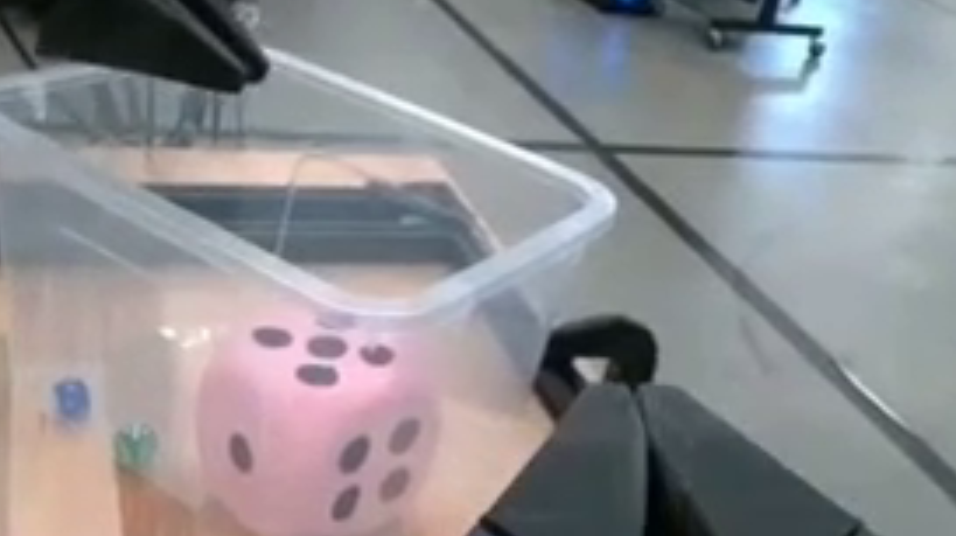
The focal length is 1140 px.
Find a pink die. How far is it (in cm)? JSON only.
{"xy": [320, 401], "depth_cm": 44.1}
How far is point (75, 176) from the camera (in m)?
0.446
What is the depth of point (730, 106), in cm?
410.3
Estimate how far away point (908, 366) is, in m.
2.608
